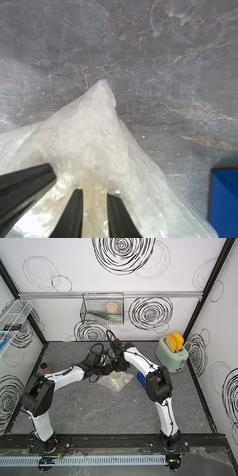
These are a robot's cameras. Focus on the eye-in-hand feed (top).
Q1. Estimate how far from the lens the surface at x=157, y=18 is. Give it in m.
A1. 0.139

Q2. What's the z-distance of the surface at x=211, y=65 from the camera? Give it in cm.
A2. 15.3

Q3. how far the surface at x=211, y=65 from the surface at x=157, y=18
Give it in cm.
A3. 6.9

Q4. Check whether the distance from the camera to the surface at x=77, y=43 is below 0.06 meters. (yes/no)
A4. No.

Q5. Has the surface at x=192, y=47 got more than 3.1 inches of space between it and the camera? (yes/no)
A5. Yes.

